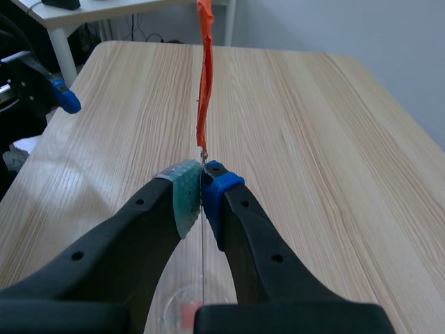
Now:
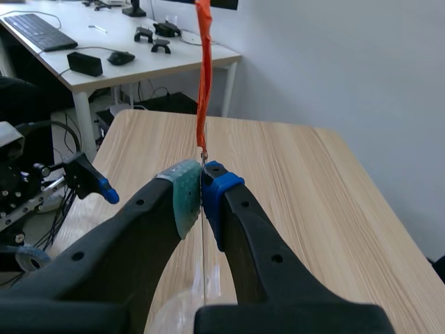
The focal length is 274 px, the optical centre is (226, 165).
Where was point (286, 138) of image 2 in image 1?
[297, 64]
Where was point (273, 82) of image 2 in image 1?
[278, 16]
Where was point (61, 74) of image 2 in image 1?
[31, 8]
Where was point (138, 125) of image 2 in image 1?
[121, 55]
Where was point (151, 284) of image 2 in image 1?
on the gripper
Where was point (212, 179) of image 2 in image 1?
on the gripper
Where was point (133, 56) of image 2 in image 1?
out of view
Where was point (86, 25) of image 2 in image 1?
out of view
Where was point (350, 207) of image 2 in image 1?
[378, 133]
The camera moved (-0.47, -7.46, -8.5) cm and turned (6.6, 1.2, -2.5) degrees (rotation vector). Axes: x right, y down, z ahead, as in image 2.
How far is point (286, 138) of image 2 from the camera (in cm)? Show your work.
Match in image 1: (297, 64)
Lens distortion: small
Without the rotation = (297, 64) rotated by (-6.6, -1.2, 2.5) degrees = (292, 102)
Shift in y = 102 - 138 = -36 px
Pixels from centre = 102 - 165 = -63 px
Depth = (focal length × move down - pixels from centre × move ahead) / shift = (274 × (-7.46) - (-63) × (-8.5)) / (-36) = (-2044.04 - 535.5) / (-36) = -2579.54 / (-36) = 71.7 cm
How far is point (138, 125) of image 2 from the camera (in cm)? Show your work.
Match in image 1: (121, 55)
Lens distortion: small
Without the rotation = (121, 55) rotated by (-6.6, -1.2, 2.5) degrees = (123, 85)
Shift in y = 85 - 125 = -40 px
Pixels from centre = 85 - 165 = -80 px
Depth = (focal length × move down - pixels from centre × move ahead) / shift = (274 × (-7.46) - (-80) × (-8.5)) / (-40) = (-2044.04 - 680) / (-40) = -2724.04 / (-40) = 68.1 cm
